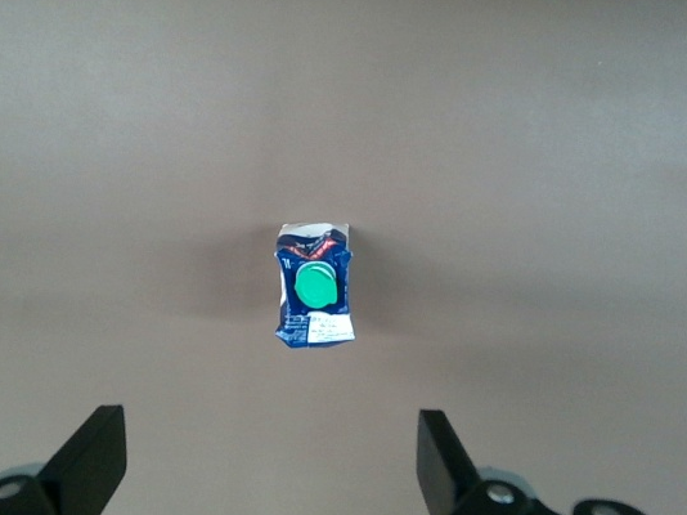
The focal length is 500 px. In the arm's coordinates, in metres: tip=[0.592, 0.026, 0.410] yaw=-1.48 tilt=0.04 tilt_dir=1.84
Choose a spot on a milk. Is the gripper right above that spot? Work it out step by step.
Milk: at (315, 286)
Where the gripper would land: (304, 280)
Error right in the image ≈ 0.010 m
Error up in the image ≈ -0.005 m
Image right, in the arm's axes = (cos(yaw), sin(yaw)) = (cos(-1.48), sin(-1.48)) = (0.091, -0.996)
Image up, in the arm's axes = (-sin(yaw), cos(yaw)) = (0.996, 0.091)
Move = error right × image right + error up × image up = 0.010 × (0.091, -0.996) + (-0.005) × (0.996, 0.091) = (-0.004, -0.010) m
Goal = tip + move = (0.592, 0.026) + (-0.004, -0.010) = (0.588, 0.016) m
Distance to move = √((-0.004)² + (-0.010)²) = 0.011 m
Lined up (within 0.02 m)? 0.011 < 0.02, so yes
